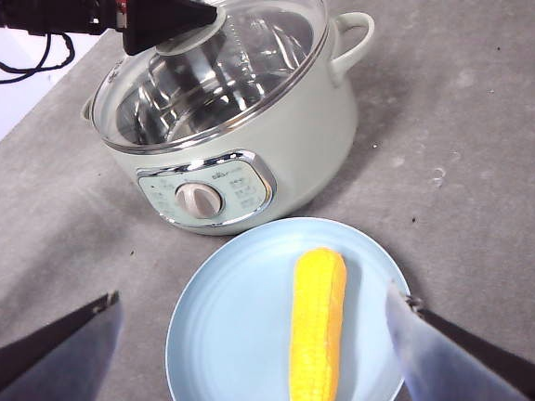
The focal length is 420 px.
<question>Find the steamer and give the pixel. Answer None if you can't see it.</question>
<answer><314, 121></answer>
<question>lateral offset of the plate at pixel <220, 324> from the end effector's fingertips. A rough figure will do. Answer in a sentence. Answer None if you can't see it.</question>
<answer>Relative to the jaws, the side-to-side position of the plate at pixel <220, 324> is 3 cm to the left.</answer>
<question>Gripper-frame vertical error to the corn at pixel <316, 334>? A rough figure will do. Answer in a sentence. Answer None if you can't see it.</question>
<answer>In the wrist camera image, the vertical offset of the corn at pixel <316, 334> from the gripper's pointing line is 11 cm down.</answer>
